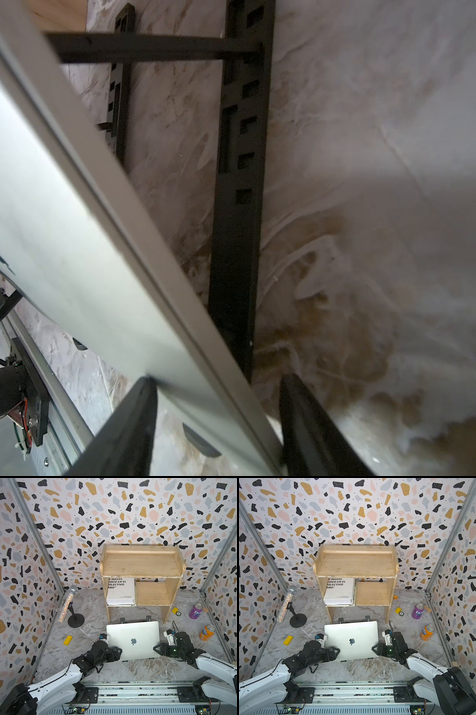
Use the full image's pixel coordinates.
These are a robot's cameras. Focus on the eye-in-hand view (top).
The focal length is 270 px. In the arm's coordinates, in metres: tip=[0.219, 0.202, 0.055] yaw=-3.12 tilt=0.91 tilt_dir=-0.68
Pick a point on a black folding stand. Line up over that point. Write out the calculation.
Black folding stand: at (239, 205)
Where the gripper would land: (283, 358)
Gap right in the picture ≈ -0.021 m
Gap up in the picture ≈ 0.068 m
Picture right, in the arm's axes = (cos(yaw), sin(yaw)) = (cos(-3.12), sin(-3.12)) = (-1.000, -0.022)
Picture up, in the arm's axes = (-sin(yaw), cos(yaw)) = (0.022, -1.000)
Move = gap right · picture right + gap up · picture up = -0.021 · (-1.000, -0.022) + 0.068 · (0.022, -1.000) = (0.022, -0.068) m
Goal = tip + move = (0.219, 0.202) + (0.022, -0.068) = (0.241, 0.134) m
Distance to move = √(0.022² + (-0.068)²) = 0.071 m
Lined up to begin with (within 0.02 m)? 0.071 ≥ 0.02, so no
